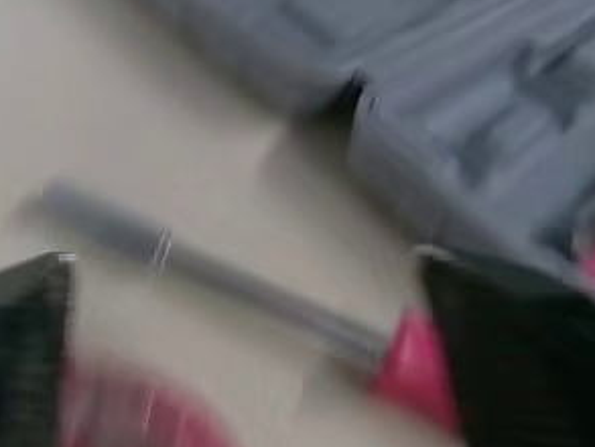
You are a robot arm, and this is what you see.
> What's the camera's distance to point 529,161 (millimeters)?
About 240 mm.
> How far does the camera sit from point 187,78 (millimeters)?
About 238 mm.
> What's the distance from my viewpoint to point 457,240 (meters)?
About 0.212 m.
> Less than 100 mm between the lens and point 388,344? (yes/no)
No.
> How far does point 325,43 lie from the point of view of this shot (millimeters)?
About 253 mm.
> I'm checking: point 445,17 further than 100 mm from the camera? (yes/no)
Yes.
